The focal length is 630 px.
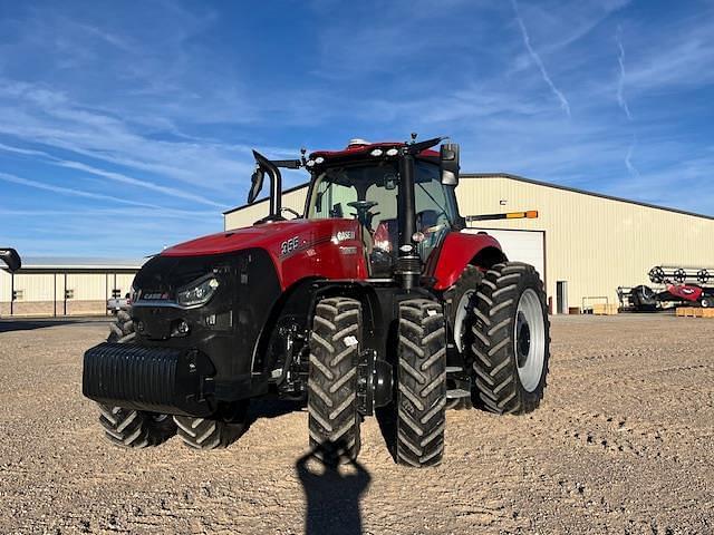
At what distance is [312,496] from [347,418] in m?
0.60

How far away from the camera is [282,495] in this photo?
3.99m

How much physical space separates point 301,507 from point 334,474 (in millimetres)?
635

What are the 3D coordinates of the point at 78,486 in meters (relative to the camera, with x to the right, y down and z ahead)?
(-1.86, 1.47, 4.22)

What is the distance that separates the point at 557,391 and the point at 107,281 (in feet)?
135

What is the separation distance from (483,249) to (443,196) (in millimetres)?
676

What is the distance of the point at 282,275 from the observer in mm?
4598

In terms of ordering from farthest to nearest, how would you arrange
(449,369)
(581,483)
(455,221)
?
(455,221)
(449,369)
(581,483)

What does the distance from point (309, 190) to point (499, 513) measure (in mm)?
3683

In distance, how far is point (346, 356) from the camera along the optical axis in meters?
4.30

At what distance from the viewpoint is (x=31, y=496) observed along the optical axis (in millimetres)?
4023

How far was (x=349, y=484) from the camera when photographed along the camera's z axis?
4.16 meters

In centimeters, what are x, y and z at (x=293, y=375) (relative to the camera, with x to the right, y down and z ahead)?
(-47, 80, 466)

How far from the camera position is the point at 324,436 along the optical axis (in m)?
4.34

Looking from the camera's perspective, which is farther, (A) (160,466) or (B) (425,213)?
(B) (425,213)

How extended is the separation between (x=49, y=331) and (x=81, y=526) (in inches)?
778

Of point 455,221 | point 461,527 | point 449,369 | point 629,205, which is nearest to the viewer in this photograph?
point 461,527

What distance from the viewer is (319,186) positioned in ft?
20.4

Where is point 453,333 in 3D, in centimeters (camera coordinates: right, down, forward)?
(90, 62, 591)

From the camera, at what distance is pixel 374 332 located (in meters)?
4.95

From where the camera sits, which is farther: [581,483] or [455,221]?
[455,221]

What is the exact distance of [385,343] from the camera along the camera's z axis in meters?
4.99

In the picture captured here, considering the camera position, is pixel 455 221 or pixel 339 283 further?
pixel 455 221
